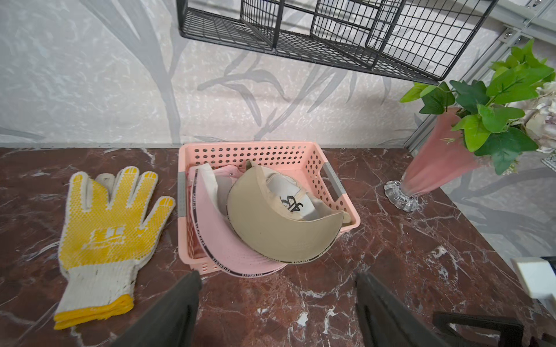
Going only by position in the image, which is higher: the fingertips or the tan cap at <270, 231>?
The tan cap at <270, 231> is higher in the image.
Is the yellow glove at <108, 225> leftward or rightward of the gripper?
Left for the yellow glove at <108, 225>.
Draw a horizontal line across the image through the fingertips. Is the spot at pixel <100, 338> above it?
No.
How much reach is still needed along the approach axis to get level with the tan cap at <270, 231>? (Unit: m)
Approximately 0.150 m.
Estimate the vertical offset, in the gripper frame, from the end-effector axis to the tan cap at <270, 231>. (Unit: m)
The up/down move of the end effector in its own frame that lines it up with the tan cap at <270, 231> is 0.107 m down.
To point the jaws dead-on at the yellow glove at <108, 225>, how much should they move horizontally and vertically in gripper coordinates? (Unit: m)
It's 0.269 m to the left and 0.122 m down.
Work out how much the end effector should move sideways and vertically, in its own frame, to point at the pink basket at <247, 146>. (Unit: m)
To line the gripper up with the pink basket at <247, 146> in its own frame, it should move 0.062 m to the left and 0.050 m down.
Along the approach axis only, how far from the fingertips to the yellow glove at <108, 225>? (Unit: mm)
About 179 mm along the axis.
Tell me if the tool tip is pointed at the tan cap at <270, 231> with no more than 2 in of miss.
No
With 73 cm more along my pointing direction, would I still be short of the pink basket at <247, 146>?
No
